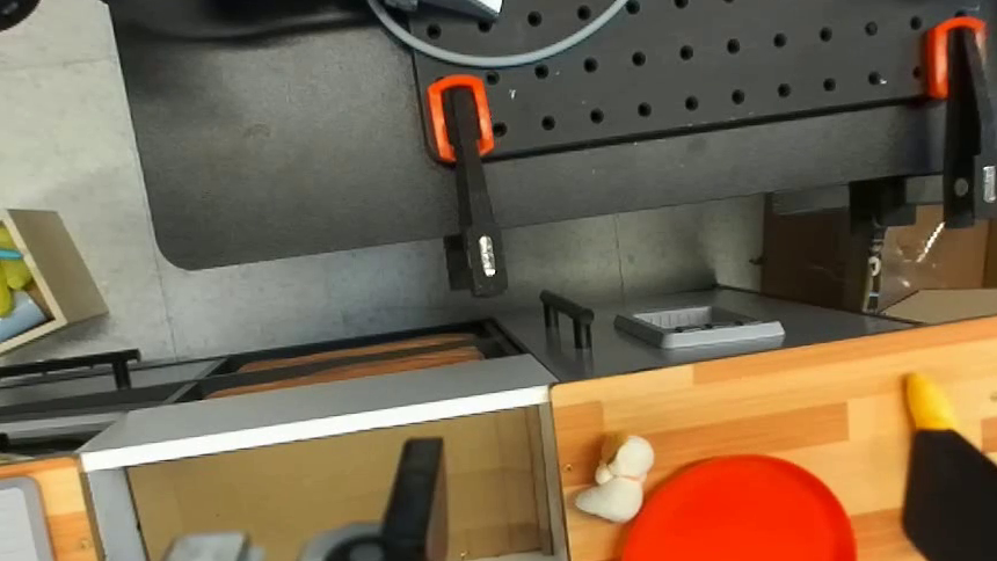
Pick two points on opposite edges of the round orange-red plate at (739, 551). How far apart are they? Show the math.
True span ≈ 18.6 cm
Edges: (614, 555), (856, 553)
Span in the image = sqrt((856 - 614)^2 + (555 - 553)^2) = 242 px
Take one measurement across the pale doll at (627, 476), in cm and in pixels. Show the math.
True span ≈ 6.4 cm
Edges: (598, 516), (651, 445)
Span in the image = sqrt((651 - 598)^2 + (516 - 445)^2) = 89 px
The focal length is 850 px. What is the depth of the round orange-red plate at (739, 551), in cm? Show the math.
Distance from the camera = focal length * true span / span in the image = 850 * 18.6 / 242 = 65.3 cm
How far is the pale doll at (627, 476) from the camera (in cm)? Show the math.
Distance from the camera = focal length * true span / span in the image = 850 * 6.4 / 89 = 61.1 cm
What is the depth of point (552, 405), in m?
0.614
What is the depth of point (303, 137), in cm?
44.1
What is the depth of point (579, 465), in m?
0.623
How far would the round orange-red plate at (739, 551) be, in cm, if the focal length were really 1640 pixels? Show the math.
Distance from the camera = focal length * true span / span in the image = 1640 * 18.6 / 242 = 126.0 cm
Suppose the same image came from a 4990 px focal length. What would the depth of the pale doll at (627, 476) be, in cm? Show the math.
Distance from the camera = focal length * true span / span in the image = 4990 * 6.4 / 89 = 358.8 cm
